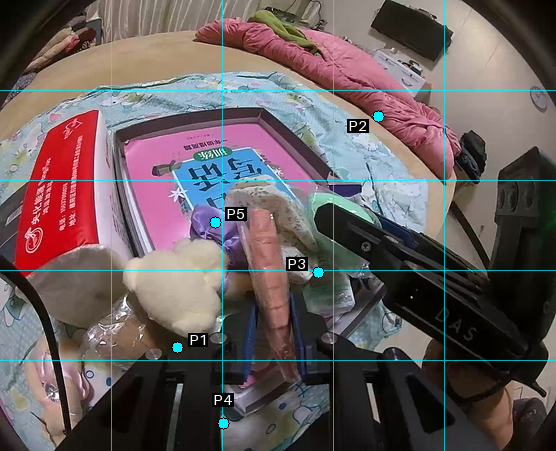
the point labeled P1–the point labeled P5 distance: 4 inches
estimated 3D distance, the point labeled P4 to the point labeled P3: 5 inches
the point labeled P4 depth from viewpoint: 4 inches
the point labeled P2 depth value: 21 inches
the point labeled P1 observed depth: 5 inches
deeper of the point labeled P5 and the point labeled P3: The point labeled P3
